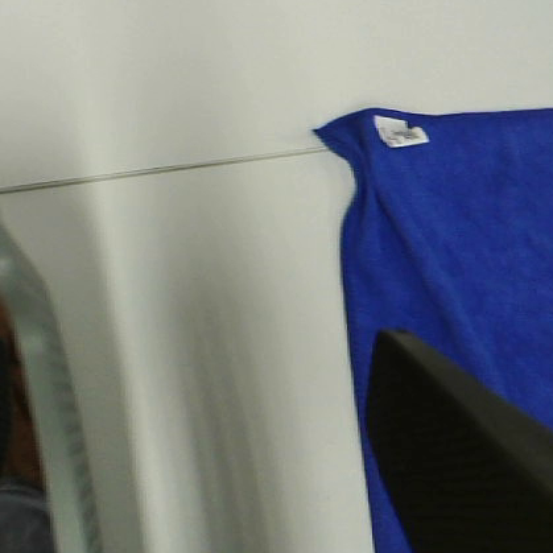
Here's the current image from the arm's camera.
For alignment with the deep blue towel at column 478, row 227, would you move the gripper left or right? -> right
What is the forward (approach-axis) distance from the jaw tips to the deep blue towel? [cm] -> 30.0
